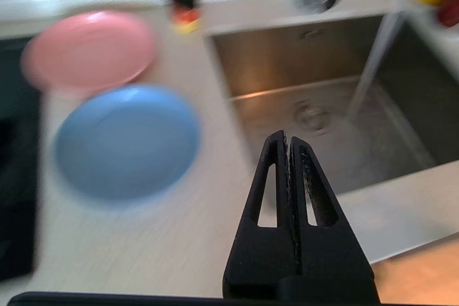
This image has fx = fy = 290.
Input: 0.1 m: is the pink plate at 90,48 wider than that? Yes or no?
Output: yes
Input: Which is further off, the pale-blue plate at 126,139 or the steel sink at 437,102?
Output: the steel sink
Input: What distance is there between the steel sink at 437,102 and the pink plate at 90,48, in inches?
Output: about 29.2 in
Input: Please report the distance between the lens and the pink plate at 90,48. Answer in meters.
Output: about 0.518 m
